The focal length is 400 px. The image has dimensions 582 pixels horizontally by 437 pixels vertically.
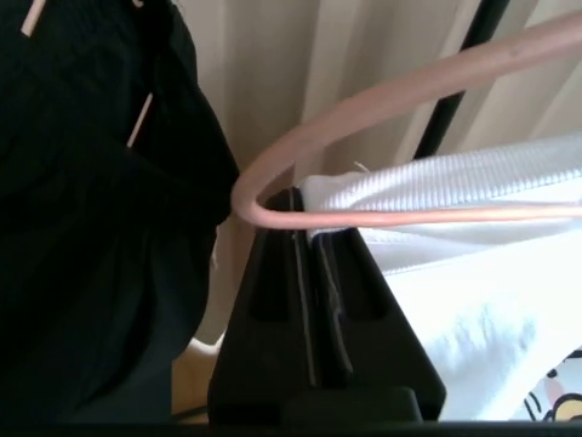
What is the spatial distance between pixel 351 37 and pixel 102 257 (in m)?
0.522

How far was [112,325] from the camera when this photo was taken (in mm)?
219

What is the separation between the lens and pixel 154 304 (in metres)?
0.248

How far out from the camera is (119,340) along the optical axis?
22.5cm

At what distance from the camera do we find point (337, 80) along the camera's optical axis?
65.3cm

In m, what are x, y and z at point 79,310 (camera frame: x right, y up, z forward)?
(-0.113, -0.049, 0.203)

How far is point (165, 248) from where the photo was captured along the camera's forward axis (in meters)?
0.258

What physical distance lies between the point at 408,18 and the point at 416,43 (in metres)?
0.044

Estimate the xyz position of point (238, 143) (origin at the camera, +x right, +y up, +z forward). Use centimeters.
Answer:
(-9.8, 13.7, 72.1)

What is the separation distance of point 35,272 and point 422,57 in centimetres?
62.9

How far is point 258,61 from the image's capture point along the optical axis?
608 mm

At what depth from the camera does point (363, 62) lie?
62.9 cm

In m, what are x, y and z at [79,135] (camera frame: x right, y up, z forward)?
(-0.112, 0.044, 0.202)

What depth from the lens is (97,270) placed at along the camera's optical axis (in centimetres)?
21.3

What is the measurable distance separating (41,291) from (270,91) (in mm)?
525

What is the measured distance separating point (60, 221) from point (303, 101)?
20.97 inches

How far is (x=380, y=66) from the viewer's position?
2.095ft
